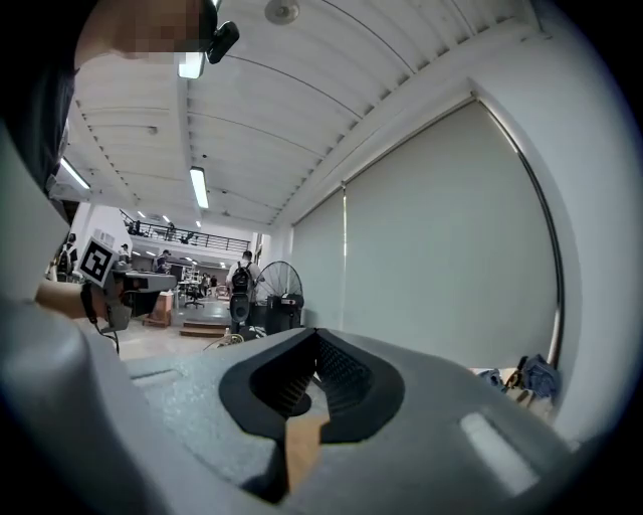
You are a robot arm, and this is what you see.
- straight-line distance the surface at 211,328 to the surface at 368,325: 3.28 m
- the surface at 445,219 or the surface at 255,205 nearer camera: the surface at 445,219
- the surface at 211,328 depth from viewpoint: 2.71 m
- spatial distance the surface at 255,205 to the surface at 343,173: 2.05 m
